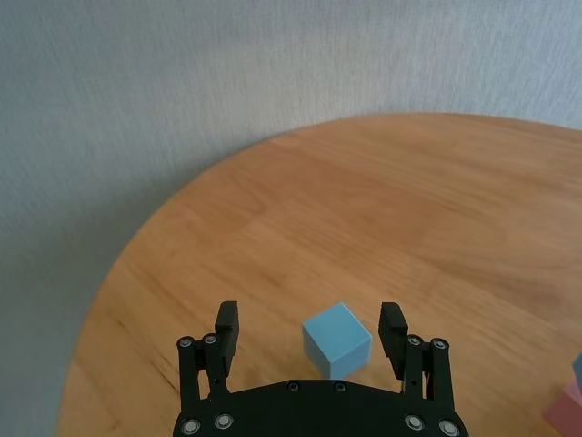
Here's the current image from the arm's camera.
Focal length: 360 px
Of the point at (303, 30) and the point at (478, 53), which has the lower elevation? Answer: the point at (478, 53)
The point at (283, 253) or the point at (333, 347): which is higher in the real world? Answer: the point at (333, 347)
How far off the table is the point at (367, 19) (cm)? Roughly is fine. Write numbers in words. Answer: twelve centimetres
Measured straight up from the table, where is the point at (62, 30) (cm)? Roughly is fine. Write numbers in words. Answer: sixteen centimetres
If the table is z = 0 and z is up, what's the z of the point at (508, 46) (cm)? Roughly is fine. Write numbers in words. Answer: five centimetres
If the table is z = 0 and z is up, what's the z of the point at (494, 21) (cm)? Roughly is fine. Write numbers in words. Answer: nine centimetres
